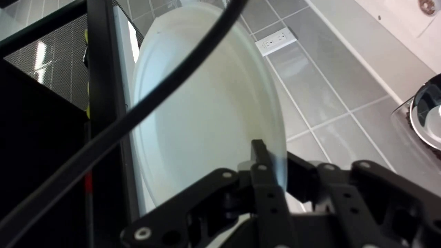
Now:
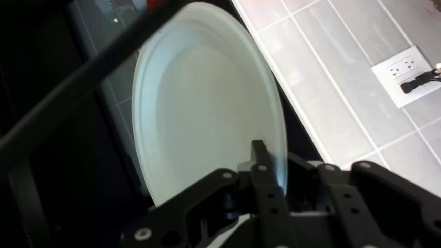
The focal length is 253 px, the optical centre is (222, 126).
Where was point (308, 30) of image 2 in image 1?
hidden
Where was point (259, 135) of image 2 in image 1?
moved
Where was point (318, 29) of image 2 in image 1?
hidden
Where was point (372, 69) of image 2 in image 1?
hidden
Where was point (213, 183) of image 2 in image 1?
on the gripper
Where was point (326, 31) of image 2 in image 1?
hidden
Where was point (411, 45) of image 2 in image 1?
hidden
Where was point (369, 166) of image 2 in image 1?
on the gripper
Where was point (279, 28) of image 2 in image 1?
hidden
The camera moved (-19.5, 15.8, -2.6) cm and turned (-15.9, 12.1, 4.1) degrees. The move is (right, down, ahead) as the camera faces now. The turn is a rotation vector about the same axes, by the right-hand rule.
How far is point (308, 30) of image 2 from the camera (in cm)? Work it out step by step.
Match in image 1: hidden, so can't triangulate
Depth ≈ 66.3 cm
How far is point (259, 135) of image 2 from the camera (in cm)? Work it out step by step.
Match in image 1: it moved, so can't triangulate
Depth ≈ 17.1 cm
